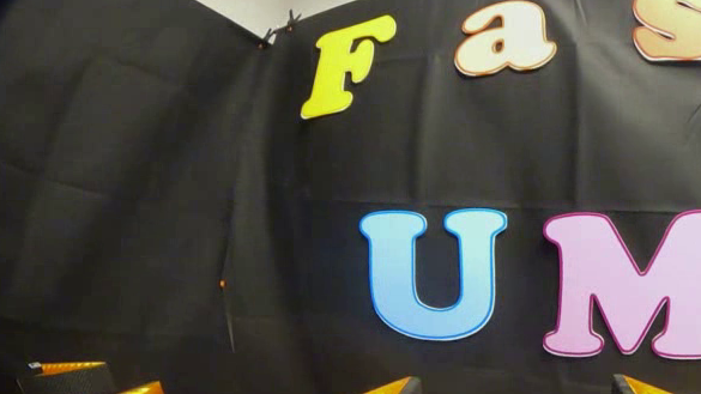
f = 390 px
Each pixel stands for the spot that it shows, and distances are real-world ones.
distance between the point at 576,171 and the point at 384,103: 50.7cm.
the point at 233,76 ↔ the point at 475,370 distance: 114.6cm.
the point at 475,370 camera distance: 66.7cm.
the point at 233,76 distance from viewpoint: 114.9cm.
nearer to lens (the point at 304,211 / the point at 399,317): The point at 399,317.
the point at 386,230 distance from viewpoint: 84.0cm.
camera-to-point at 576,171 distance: 58.8cm.
